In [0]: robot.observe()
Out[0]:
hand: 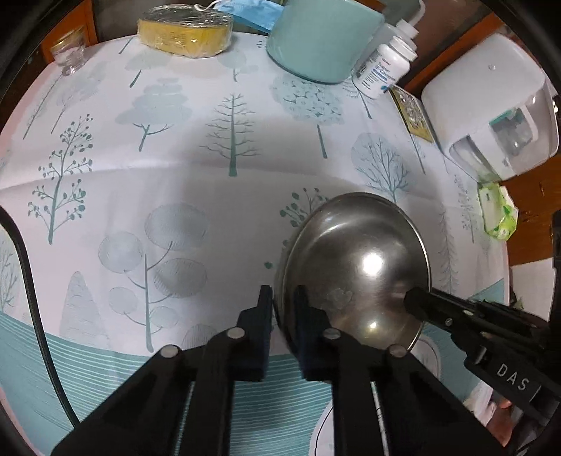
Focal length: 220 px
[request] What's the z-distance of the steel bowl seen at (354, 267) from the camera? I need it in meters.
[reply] 0.134
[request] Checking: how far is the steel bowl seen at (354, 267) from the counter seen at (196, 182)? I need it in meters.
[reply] 0.124
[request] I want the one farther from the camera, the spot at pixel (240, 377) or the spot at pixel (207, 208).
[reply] spot at pixel (207, 208)
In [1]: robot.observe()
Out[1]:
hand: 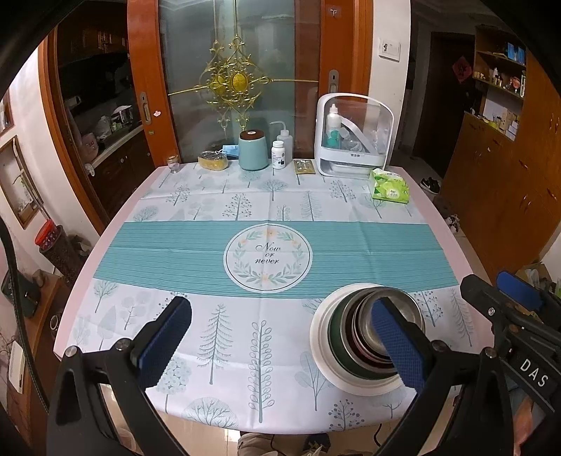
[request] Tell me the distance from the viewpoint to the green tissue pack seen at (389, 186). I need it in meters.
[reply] 0.615
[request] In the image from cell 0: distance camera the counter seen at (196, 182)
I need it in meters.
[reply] 0.145
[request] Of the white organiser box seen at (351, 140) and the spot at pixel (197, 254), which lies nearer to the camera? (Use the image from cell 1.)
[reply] spot at pixel (197, 254)
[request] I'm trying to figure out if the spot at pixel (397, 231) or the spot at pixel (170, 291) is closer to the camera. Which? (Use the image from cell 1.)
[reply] spot at pixel (170, 291)
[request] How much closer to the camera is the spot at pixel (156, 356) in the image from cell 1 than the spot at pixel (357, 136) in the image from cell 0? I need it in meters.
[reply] 0.134
